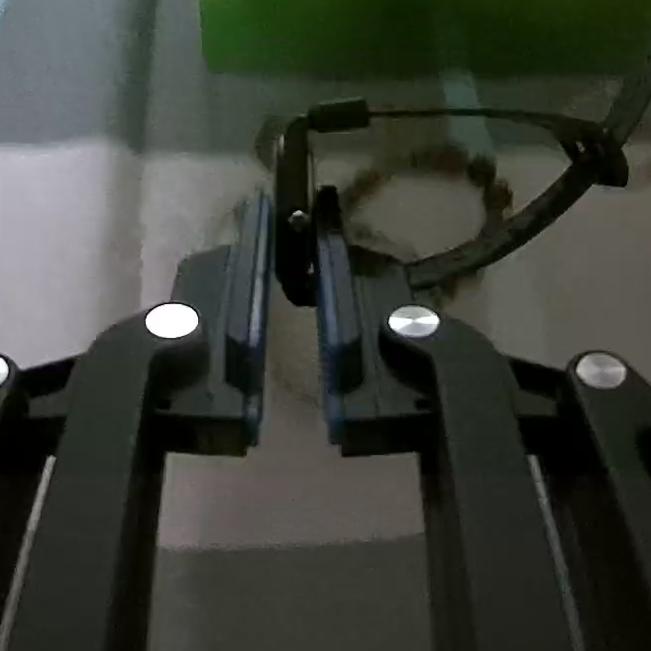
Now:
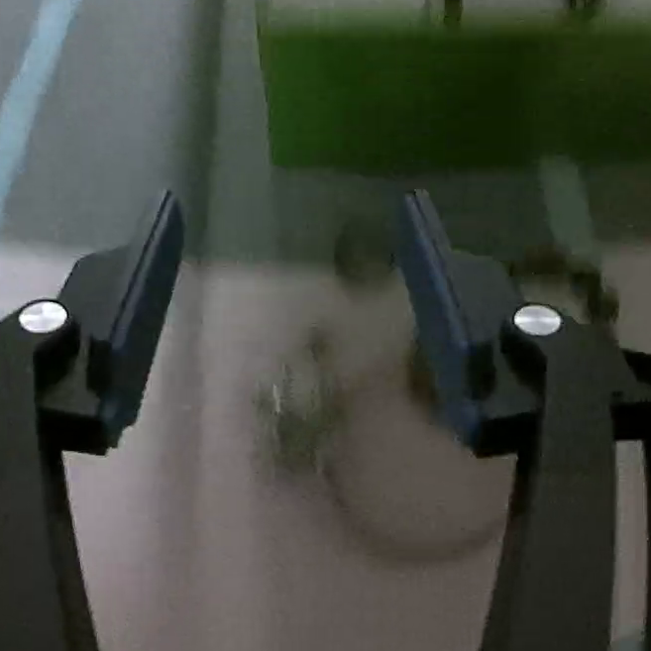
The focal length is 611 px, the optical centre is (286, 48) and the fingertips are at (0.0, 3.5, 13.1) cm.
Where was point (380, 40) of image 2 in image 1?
out of view
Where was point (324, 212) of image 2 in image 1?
[248, 110]
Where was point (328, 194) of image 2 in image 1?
[252, 94]
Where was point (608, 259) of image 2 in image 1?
[503, 159]
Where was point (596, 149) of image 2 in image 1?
[494, 65]
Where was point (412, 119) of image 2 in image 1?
[326, 24]
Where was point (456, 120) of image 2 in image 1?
[364, 27]
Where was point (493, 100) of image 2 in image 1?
[402, 16]
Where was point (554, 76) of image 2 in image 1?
out of view
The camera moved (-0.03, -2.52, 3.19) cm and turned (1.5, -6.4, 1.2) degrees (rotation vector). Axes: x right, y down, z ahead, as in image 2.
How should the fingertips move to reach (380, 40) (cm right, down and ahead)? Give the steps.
Match in image 1: out of view, so can't triangulate
Estimated depth: about 15.3 cm
Right of the camera = (x - centre x) * depth / focal length = (380 - 286) * 15.3 / 611 = 2.4 cm
Down from the camera = (y - centre y) * depth / focal length = (40 - 48) * 15.3 / 611 = -0.2 cm
Offset = (right, down, depth) - fingertips = (2.4, -0.2, 15.3) - (0.0, 3.5, 13.1) = (2.4, -3.7, 2.2) cm
Between the fingers? no
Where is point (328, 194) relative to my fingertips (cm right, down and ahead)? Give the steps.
Match in image 1: (252, 94)
Lens distortion: small
With the camera's turn undone = (252, 94) rotated by (-1.5, 6.4, -1.2) degrees = (321, 110)
Shift in y = 110 - 194 = -84 px
Pixels from centre = 110 - 48 = 62 px
Depth = (focal length * move down - pixels from centre * move ahead) / shift = (611 * (-2.52) - 62 * 3.19) / (-84) = (-1539.72 - 197.78) / (-84) = -1737.5 / (-84) = 20.7 cm
Right of the camera: about 1.5 cm
Down from the camera: about 5.1 cm
Offset = (right, down, depth) - fingertips = (1.5, 5.1, 20.7) - (0.0, 3.5, 13.1) = (1.5, 1.6, 7.6) cm
Between the fingers? no
